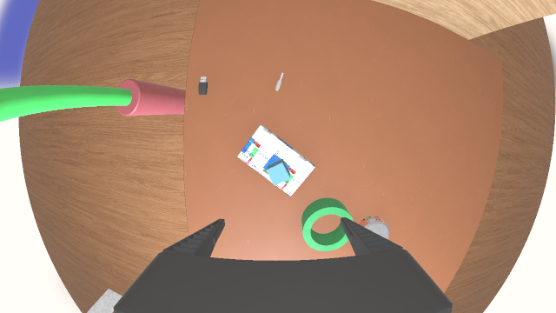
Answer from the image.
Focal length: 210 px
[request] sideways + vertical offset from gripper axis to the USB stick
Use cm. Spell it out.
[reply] left: sixteen centimetres; up: sixteen centimetres
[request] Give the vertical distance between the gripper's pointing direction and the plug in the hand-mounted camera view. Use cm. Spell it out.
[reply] up: sixteen centimetres
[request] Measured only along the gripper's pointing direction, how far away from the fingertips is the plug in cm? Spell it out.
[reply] twenty-four centimetres
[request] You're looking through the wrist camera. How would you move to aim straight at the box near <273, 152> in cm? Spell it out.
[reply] left: two centimetres; up: three centimetres
